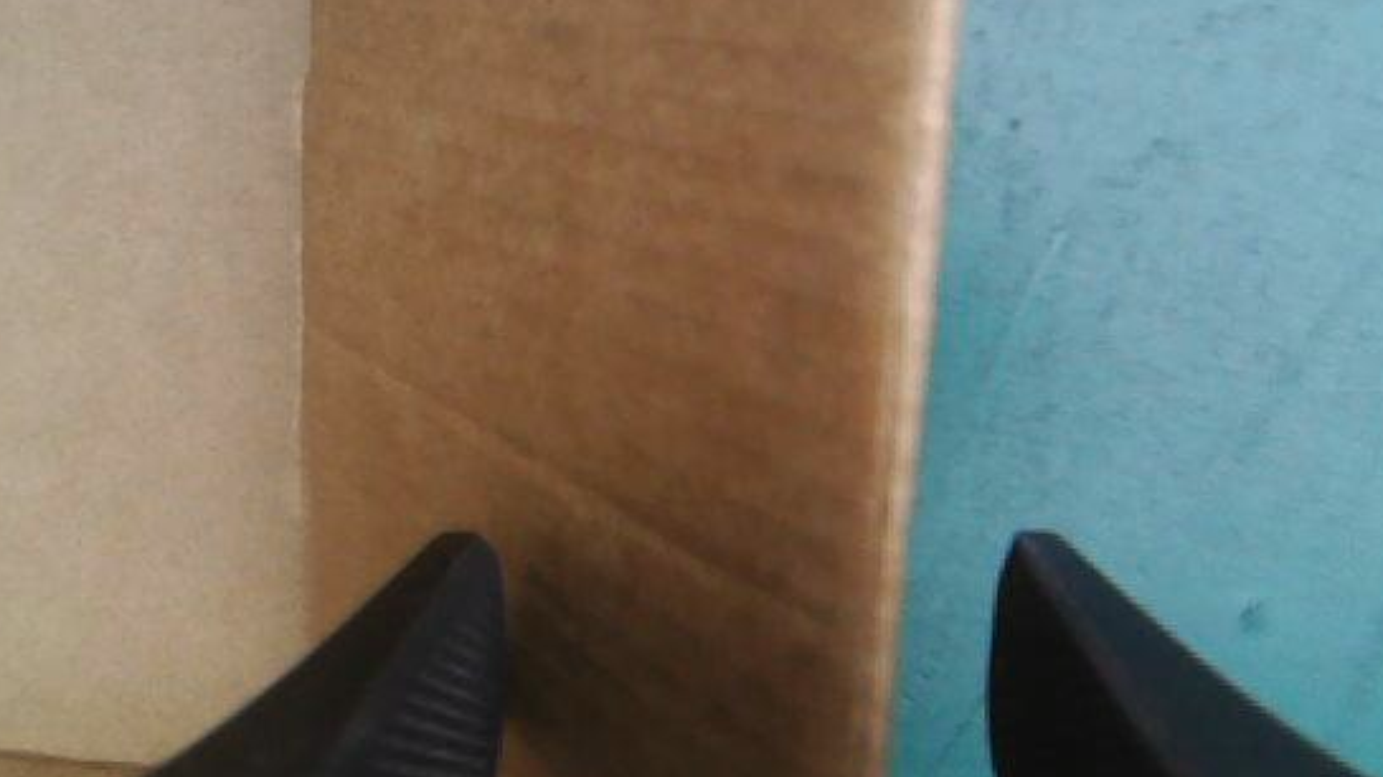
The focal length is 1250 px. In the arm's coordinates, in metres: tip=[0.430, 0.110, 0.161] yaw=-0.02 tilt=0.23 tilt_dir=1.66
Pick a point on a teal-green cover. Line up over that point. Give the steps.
Teal-green cover: at (1239, 125)
Going straight down, the gripper lands at: (742, 623)
Offset right in the image ~ 0.072 m
Offset up in the image ~ 0.049 m
Image right, in the arm's axes = (cos(yaw), sin(yaw)) = (cos(-0.02), sin(-0.02)) = (1.000, -0.020)
Image up, in the arm's axes = (-sin(yaw), cos(yaw)) = (0.020, 1.000)
Move = offset right * image right + offset up * image up = 0.072 * (1.000, -0.020) + 0.049 * (0.020, 1.000) = (0.073, 0.048) m
New position = tip + move = (0.430, 0.110) + (0.073, 0.048) = (0.503, 0.158) m
Length of the move = sqrt(0.073**2 + 0.048**2) = 0.087 m
Already lined up (within 0.02 m)? 0.087 >= 0.02, so no
